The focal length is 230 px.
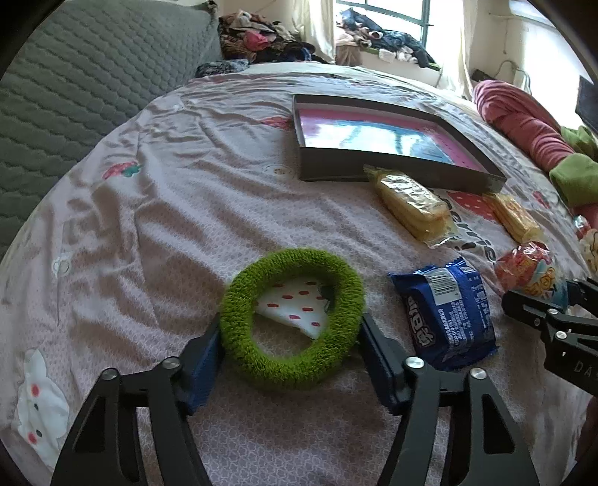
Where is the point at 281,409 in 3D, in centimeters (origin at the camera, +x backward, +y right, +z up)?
(-9.3, -0.7, -7.3)

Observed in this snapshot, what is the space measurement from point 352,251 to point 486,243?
0.472 feet

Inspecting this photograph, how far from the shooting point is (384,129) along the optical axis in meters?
0.317

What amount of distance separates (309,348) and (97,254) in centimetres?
19.1

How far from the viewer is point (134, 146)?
276 mm

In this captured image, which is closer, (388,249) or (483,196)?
(388,249)

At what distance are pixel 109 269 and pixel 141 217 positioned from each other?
2.13 inches

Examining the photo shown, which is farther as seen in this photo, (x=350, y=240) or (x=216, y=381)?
(x=350, y=240)

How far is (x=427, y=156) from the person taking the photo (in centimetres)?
27.2

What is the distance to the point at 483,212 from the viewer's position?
0.665 ft

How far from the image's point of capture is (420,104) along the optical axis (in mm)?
432

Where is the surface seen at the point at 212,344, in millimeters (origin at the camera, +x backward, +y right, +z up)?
(-87, -35, -37)

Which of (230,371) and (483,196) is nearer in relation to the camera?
(230,371)

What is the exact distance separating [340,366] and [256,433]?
2.12 inches

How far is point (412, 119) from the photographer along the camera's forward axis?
0.359 m

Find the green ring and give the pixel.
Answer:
(292, 318)

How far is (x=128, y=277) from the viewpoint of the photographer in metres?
0.134

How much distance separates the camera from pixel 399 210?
0.179m
